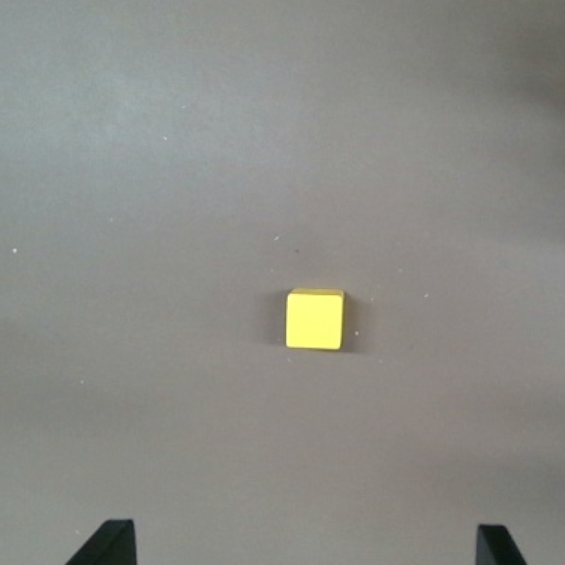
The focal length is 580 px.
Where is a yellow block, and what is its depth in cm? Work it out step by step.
Position in the image: (313, 310)
Endpoints: (315, 289), (315, 348)
Apparent size = 348 - 289 = 59 px
Physical size ~ 5.3 cm
Distance from the camera = focal length * physical size / apparent size = 580 * 5.3 / 59 = 52.1 cm
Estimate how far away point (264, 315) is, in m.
0.576
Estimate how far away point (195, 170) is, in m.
0.554
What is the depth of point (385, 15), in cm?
52.1
